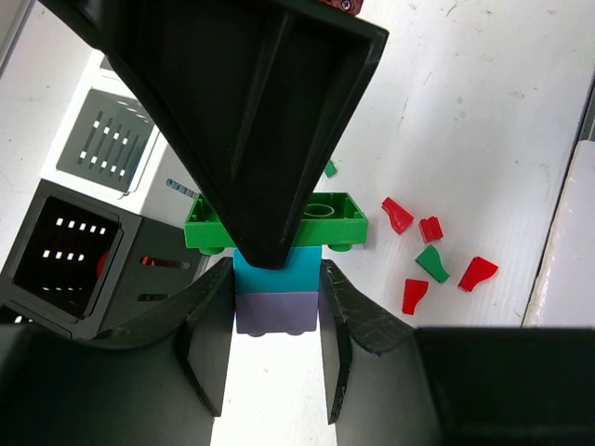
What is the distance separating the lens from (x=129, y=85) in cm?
8.5

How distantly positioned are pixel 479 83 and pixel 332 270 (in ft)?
1.091

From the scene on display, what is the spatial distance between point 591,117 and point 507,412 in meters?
0.416

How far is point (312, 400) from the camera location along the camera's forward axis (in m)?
0.345

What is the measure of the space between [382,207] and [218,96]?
0.933 ft

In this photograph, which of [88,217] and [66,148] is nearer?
[66,148]

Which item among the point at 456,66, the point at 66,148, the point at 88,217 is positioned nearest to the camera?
the point at 66,148

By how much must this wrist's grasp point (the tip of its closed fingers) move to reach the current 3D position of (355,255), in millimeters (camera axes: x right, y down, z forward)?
(69, 11, 209)

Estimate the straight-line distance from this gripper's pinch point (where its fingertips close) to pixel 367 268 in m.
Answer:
0.221

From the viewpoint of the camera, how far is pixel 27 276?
11.59 inches

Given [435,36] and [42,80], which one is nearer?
[435,36]

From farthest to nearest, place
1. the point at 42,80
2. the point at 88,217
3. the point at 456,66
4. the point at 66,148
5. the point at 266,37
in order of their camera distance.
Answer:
the point at 42,80 > the point at 456,66 > the point at 88,217 > the point at 66,148 > the point at 266,37

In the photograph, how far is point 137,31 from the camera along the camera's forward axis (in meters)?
0.082

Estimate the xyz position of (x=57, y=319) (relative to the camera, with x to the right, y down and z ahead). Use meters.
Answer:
(-0.174, 0.069, 0.269)

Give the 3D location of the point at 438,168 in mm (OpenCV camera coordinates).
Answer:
(144, -57, 356)

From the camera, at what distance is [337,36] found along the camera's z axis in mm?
90

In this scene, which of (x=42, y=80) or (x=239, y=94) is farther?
(x=42, y=80)

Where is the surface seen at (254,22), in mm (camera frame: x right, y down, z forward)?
(-9, -51, 90)

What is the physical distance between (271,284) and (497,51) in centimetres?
36.9

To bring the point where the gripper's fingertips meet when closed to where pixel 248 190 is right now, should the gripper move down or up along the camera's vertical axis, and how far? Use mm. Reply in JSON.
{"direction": "up", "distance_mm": 28}

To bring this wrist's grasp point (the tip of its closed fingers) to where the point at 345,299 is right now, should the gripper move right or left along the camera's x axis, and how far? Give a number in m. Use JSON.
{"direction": "right", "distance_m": 0.020}

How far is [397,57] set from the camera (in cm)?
38.4

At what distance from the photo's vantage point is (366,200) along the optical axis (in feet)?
1.199

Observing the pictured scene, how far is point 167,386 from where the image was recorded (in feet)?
0.212

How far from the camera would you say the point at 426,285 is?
0.328m

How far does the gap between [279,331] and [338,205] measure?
0.055 m

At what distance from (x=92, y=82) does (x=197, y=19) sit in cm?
26.7
